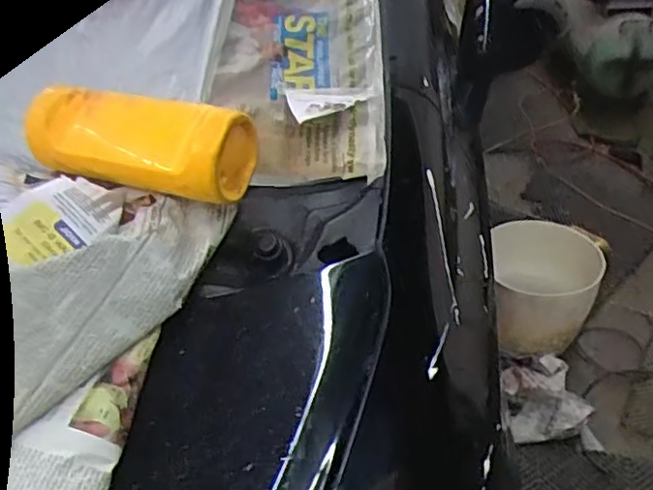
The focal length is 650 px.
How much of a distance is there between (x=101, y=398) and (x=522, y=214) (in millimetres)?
2128

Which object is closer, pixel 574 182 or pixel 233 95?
pixel 233 95

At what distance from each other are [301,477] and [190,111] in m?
0.326

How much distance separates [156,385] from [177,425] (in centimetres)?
3.6

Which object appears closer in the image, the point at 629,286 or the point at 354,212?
the point at 354,212

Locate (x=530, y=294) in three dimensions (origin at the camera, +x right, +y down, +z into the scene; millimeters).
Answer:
(486, 119, 1544)

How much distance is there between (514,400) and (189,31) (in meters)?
1.315

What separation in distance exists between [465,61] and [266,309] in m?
0.548

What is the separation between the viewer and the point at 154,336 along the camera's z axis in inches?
19.86

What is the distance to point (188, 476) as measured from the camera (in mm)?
464

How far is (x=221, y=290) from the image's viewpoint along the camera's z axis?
1.836ft

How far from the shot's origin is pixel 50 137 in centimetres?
58.8

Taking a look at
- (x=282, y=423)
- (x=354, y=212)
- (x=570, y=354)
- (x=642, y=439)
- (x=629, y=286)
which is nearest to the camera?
(x=282, y=423)

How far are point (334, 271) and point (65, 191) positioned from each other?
0.236 m

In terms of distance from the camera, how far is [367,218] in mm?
631

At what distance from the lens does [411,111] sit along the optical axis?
0.693 m

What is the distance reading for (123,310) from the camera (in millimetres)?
481

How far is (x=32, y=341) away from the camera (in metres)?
0.451

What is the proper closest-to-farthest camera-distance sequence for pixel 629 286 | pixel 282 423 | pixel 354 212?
pixel 282 423 < pixel 354 212 < pixel 629 286

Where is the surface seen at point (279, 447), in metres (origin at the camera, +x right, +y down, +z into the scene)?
(-0.035, 0.151, 0.483)

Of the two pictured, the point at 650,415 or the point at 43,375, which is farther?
the point at 650,415

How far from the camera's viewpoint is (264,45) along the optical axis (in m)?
0.711

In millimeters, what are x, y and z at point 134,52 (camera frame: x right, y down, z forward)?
(-206, -206, 694)
